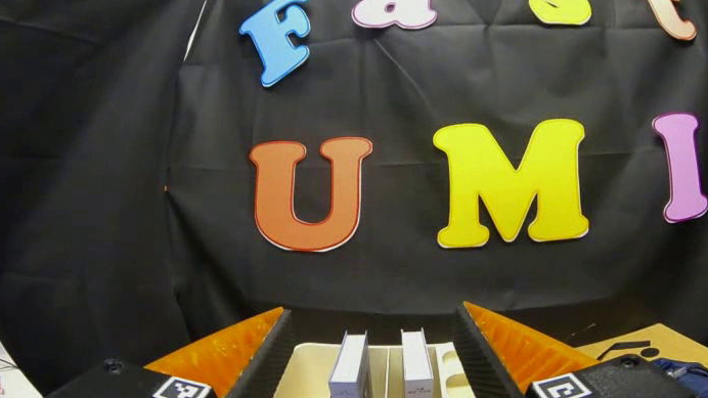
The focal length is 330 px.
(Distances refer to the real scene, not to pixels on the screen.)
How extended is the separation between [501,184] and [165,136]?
829mm

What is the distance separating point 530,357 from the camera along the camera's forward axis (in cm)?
9.2

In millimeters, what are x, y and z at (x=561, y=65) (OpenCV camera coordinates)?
(464, -334, 562)

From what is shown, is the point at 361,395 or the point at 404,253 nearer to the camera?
the point at 361,395

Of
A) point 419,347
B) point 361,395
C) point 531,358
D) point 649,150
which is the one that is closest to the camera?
point 531,358

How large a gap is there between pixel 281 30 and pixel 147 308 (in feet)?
2.98

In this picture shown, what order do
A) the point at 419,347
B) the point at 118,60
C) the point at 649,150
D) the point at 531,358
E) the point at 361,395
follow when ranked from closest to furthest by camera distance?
the point at 531,358, the point at 361,395, the point at 419,347, the point at 649,150, the point at 118,60

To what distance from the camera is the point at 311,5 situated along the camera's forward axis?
768 mm

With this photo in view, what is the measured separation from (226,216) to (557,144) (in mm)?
760

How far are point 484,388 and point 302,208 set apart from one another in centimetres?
63.6

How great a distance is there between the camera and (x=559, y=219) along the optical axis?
1.859ft

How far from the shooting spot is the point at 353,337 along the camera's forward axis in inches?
16.71

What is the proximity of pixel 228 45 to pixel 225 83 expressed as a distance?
15.8 cm

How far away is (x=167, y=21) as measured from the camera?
2.327 ft

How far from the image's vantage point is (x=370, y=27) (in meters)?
0.71

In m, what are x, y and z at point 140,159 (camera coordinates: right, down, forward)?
(-0.541, -0.099, 0.684)

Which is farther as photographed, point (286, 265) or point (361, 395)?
point (286, 265)

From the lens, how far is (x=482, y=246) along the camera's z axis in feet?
1.99

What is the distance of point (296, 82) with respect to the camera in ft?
2.48

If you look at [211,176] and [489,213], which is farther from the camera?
[211,176]

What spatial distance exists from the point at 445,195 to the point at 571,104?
0.36m

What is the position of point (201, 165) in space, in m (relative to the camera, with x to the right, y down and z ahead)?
(-0.383, -0.088, 0.741)

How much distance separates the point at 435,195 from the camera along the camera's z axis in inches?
25.05
